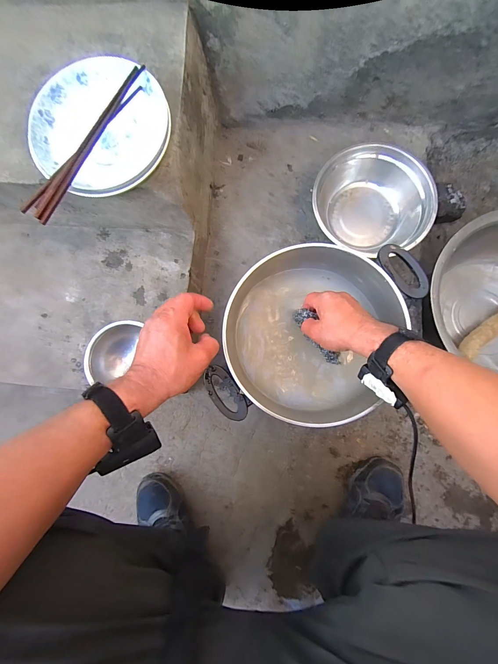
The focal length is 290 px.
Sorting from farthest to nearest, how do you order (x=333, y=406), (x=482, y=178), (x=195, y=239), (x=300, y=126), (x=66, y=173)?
(x=482, y=178)
(x=300, y=126)
(x=195, y=239)
(x=333, y=406)
(x=66, y=173)

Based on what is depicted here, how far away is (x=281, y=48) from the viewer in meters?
0.54

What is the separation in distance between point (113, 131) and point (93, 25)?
0.682 feet

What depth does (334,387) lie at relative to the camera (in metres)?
0.53

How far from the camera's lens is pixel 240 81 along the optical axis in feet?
1.98

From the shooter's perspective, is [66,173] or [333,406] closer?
[66,173]

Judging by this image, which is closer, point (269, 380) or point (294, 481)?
point (269, 380)

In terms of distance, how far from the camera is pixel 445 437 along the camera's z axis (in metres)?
0.28

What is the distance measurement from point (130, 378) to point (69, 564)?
0.19 m

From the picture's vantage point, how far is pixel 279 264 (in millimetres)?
544

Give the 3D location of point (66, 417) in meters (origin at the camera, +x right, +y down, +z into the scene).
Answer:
(-0.171, 0.080, 0.273)

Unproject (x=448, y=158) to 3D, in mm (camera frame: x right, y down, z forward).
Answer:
(518, -452, 757)

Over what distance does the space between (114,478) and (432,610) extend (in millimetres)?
622

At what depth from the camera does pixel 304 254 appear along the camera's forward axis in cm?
54.6

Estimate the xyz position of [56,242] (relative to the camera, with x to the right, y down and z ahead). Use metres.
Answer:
(-0.407, -0.190, 0.615)

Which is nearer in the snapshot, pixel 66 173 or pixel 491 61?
pixel 66 173

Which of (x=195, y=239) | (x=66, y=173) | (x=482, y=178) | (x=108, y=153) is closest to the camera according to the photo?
(x=66, y=173)

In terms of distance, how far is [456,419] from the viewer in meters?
0.26

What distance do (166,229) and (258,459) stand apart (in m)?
0.52

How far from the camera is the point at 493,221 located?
24.43 inches

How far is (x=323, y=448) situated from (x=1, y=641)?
537 mm

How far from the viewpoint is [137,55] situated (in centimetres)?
47.1

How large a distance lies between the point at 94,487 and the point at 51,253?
0.52 m
